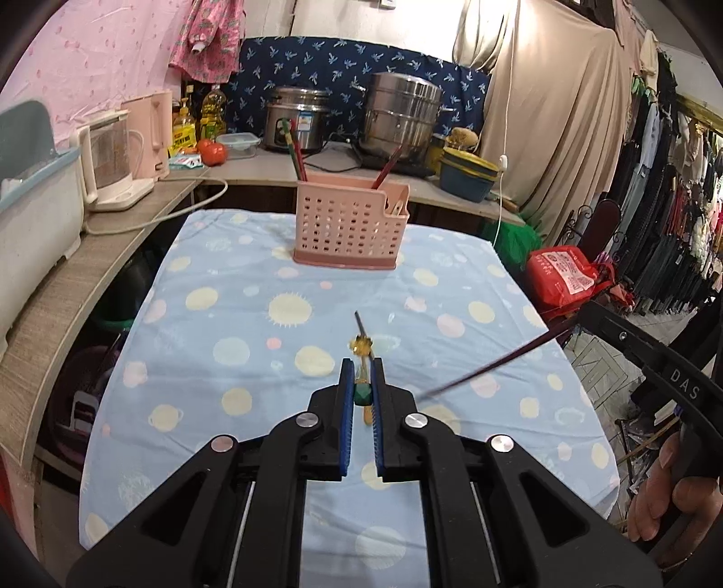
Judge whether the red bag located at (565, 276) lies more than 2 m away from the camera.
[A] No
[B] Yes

A

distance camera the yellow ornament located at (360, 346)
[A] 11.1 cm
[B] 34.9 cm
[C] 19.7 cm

B

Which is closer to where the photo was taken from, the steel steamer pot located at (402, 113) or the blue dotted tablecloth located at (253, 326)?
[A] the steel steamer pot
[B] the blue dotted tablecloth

B

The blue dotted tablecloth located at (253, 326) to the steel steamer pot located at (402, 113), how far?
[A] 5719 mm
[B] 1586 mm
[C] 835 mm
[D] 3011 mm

C

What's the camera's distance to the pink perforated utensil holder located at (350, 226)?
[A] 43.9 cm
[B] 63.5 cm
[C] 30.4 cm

A

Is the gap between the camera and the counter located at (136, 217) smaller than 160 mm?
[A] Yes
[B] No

B

